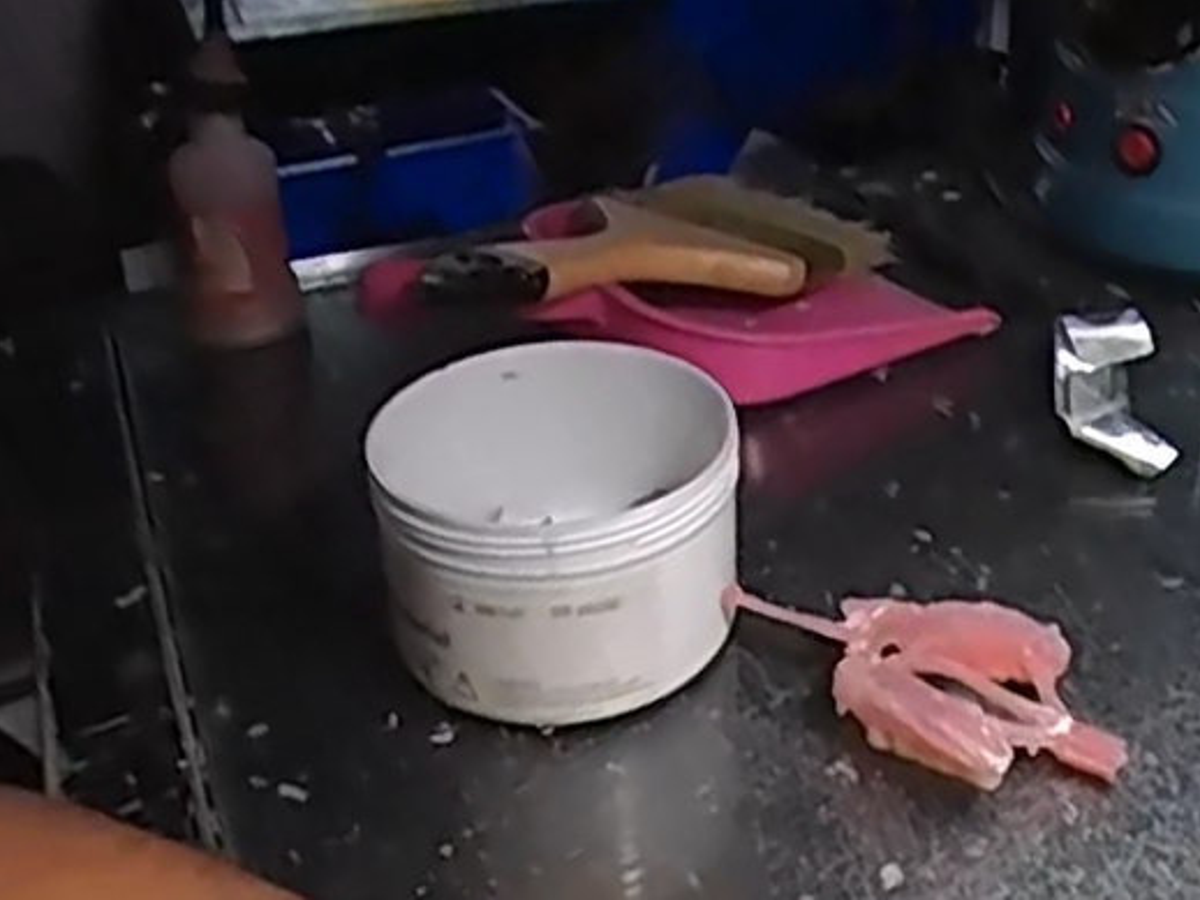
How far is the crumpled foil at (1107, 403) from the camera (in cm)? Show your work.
Edge pixels: (1107, 313), (1144, 478)
Real size ~ 5.6 cm
Size in pixels = sqrt((1144 - 1107)**2 + (478 - 313)**2) = 169 px
Focal length ~ 1450 px
Distance = focal length * real size / size in pixels = 1450 * 5.6 / 169 = 48.0 cm
